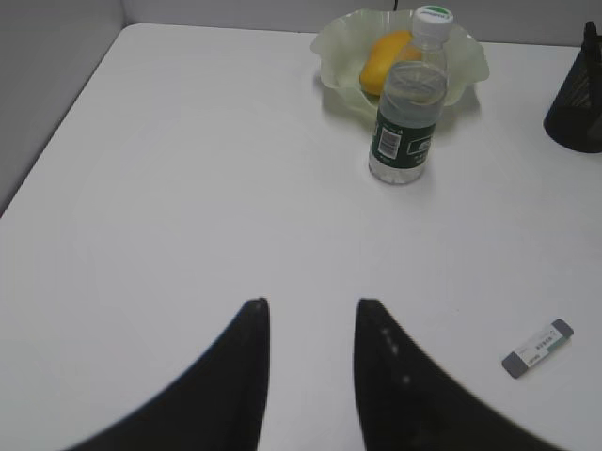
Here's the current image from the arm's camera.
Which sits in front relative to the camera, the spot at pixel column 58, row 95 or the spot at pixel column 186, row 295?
the spot at pixel column 186, row 295
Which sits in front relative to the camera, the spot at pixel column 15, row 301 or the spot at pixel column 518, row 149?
the spot at pixel column 15, row 301
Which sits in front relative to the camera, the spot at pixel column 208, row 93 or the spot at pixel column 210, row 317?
the spot at pixel column 210, row 317
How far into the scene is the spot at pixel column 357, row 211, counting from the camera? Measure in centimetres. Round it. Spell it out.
forty-six centimetres
